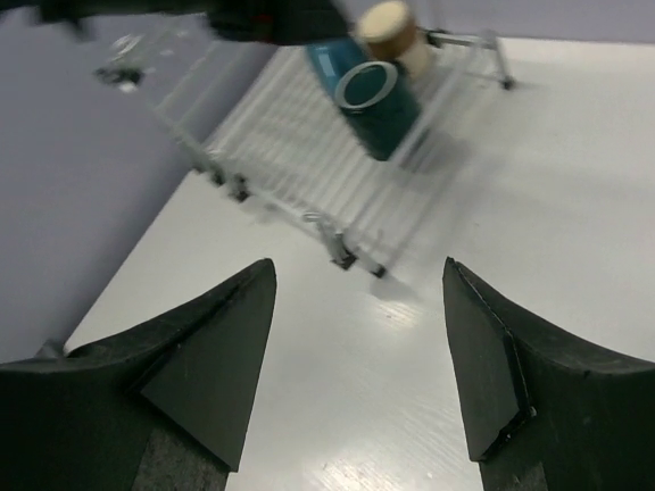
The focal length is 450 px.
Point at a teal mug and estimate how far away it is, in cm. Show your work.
Location: (380, 107)
Endpoints: (351, 125), (409, 88)
Size in pixels = √((409 − 351)² + (125 − 88)²) = 69 px
Physical size ≈ 7.6 cm
Distance from the camera = focal length × physical size ÷ size in pixels = 450 × 7.6 ÷ 69 = 49.6 cm
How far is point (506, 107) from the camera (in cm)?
56.2
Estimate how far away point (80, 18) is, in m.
0.27
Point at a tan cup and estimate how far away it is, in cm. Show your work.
Location: (388, 31)
Endpoints: (370, 8), (424, 71)
Size in pixels = √((424 − 370)² + (71 − 8)²) = 83 px
Physical size ≈ 10.3 cm
Distance from the camera = focal length × physical size ÷ size in pixels = 450 × 10.3 ÷ 83 = 55.8 cm
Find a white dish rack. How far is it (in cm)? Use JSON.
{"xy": [284, 149], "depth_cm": 71.3}
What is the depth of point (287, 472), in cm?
45.3
